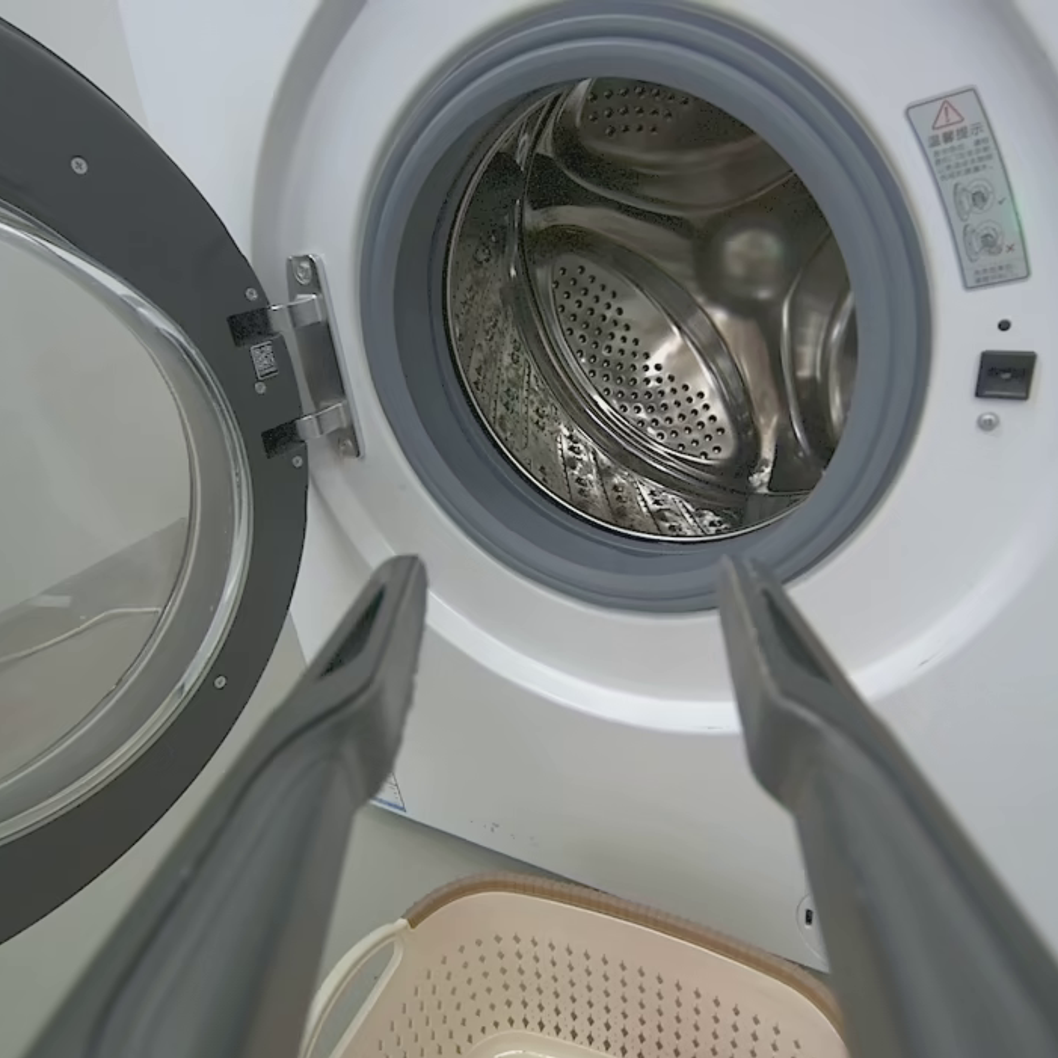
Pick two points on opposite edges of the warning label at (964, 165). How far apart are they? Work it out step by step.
Actual size ≈ 8.1 cm
Edges: (941, 97), (1004, 282)
Size in the image = √((1004 − 941)² + (282 − 97)²) = 195 px
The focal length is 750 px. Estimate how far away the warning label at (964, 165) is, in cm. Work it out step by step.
Distance from the camera = focal length × actual size ÷ size in the image = 750 × 8.1 ÷ 195 = 31.2 cm
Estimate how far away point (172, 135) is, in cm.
46.8
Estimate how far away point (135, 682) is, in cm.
46.4
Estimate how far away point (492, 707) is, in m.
0.579
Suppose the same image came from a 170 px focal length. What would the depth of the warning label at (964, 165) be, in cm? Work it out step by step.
Distance from the camera = focal length × actual size ÷ size in the image = 170 × 8.1 ÷ 195 = 7.1 cm
